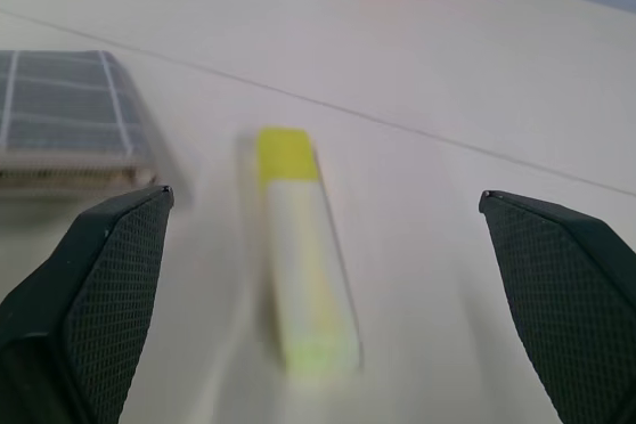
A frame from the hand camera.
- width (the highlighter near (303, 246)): 2.9 centimetres
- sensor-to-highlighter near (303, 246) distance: 17.8 centimetres
